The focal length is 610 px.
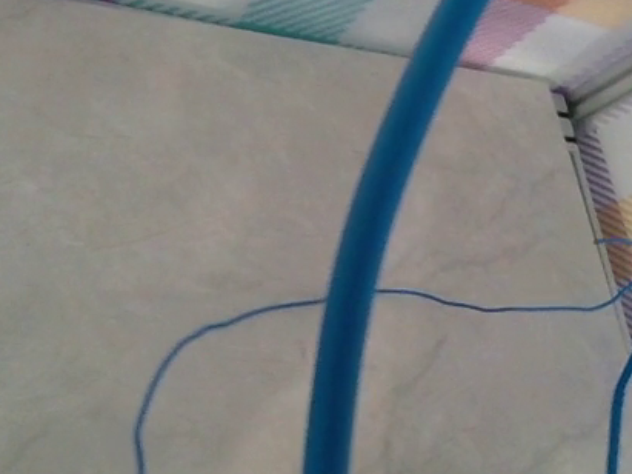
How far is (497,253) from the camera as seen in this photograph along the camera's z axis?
0.52 m

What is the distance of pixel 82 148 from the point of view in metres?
0.36

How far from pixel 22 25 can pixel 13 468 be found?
24.7cm

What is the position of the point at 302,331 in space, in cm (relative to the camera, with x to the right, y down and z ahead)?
(-0.9, 6.2, 39.2)

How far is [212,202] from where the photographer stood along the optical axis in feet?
1.28

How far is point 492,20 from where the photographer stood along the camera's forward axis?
52.9 cm

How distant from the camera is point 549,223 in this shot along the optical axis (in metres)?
0.57

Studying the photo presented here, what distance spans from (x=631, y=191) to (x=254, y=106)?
1.497 ft

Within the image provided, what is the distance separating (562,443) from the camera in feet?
1.59

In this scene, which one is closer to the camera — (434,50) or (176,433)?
(434,50)

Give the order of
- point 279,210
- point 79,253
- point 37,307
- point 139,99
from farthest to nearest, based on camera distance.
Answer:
point 279,210, point 139,99, point 79,253, point 37,307

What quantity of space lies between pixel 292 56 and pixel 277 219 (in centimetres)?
13.5

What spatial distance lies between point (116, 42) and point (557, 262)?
41.5cm

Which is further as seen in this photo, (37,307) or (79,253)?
(79,253)

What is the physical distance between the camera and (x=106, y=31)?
1.282ft

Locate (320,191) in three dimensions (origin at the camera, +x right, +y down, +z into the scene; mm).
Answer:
(4, -32, 438)

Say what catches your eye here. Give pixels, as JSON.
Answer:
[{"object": "blue cable", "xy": [354, 350]}]

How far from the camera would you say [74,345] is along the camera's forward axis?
31.7 cm
